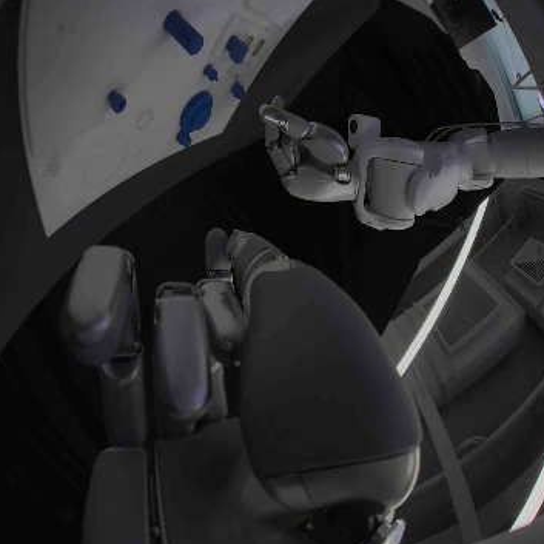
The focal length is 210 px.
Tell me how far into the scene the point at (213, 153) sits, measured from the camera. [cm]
51.4
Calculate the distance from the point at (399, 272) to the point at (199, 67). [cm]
137.0
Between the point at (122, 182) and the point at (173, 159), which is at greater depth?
point at (173, 159)
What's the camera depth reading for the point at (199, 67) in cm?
20.2
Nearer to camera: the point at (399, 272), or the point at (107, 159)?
point at (107, 159)
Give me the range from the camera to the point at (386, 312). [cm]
126.8
